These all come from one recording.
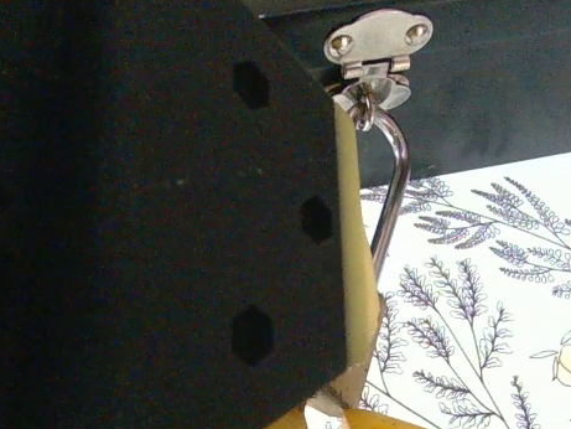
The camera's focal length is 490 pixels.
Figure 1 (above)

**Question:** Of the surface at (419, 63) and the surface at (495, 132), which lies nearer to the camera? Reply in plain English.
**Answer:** The surface at (419, 63), I think.

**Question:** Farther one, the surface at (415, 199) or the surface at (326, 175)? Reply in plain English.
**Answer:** Probably the surface at (415, 199).

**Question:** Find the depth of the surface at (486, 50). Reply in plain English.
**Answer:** 11.9 cm or so.

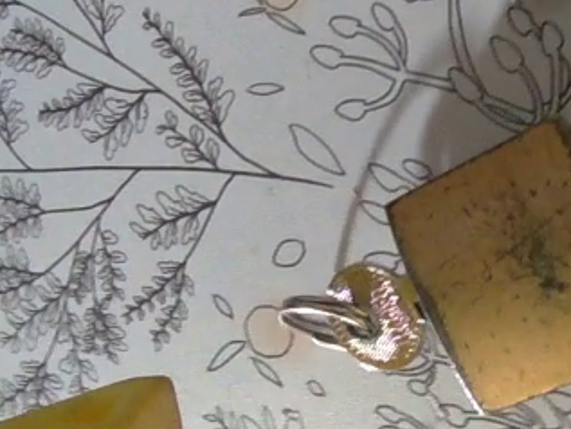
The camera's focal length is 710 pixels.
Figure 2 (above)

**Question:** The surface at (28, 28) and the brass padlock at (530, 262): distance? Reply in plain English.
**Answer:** Straight line: 10.5 cm.

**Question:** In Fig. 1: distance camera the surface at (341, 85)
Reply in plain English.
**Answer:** About 11.5 cm from the camera.

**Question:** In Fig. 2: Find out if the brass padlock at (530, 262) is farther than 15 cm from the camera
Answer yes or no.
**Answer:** no

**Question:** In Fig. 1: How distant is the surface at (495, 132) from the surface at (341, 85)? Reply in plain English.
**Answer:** They're about 6.8 cm apart.

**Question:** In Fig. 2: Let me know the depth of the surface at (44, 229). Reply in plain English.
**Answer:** Maybe 14.3 cm.

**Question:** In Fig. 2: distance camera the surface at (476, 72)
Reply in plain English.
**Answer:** Somewhere near 9.4 cm.

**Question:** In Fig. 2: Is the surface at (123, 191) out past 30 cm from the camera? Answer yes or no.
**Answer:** no

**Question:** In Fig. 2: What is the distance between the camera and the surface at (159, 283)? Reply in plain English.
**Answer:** About 12.9 cm from the camera.

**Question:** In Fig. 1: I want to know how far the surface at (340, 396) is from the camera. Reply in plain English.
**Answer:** It's roughly 8.2 cm from the lens.

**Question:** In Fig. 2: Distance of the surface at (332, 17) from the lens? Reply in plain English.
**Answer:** It's roughly 10.5 cm from the lens.

